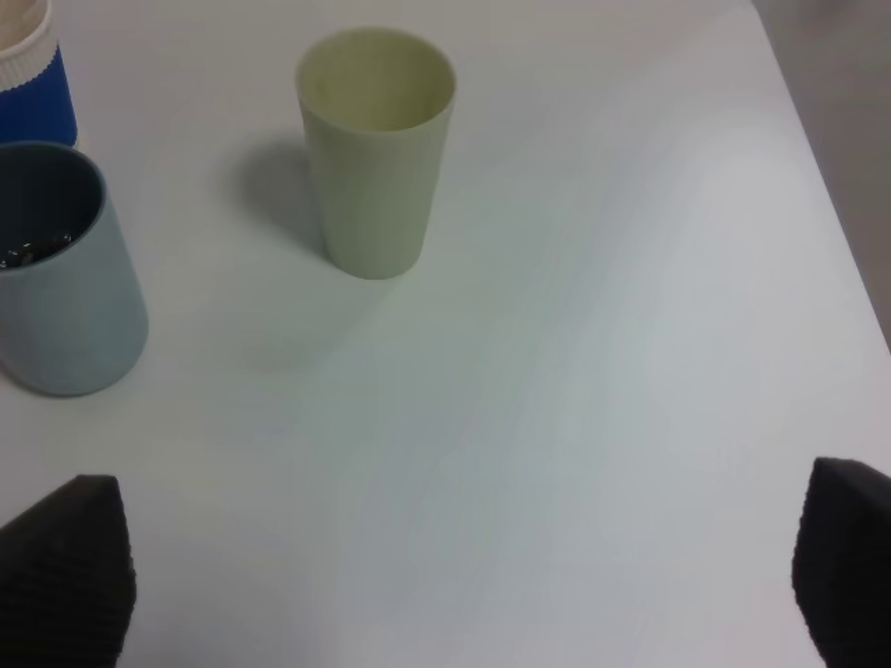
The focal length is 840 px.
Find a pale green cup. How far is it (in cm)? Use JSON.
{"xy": [377, 146], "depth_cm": 35.4}
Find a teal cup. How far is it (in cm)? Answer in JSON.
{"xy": [63, 273], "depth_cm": 31.9}
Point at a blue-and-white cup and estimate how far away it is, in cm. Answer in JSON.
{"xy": [28, 78], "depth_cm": 41.6}
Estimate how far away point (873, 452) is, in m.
0.402
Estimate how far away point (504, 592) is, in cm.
34.7
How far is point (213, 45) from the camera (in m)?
0.550
